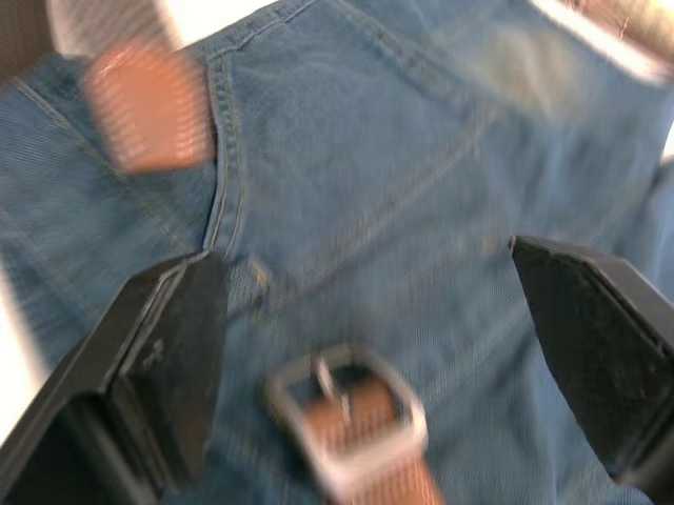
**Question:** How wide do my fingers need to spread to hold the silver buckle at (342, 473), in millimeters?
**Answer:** About 43 millimeters.

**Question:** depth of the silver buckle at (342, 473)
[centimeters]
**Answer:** The depth is 12.5 centimeters.

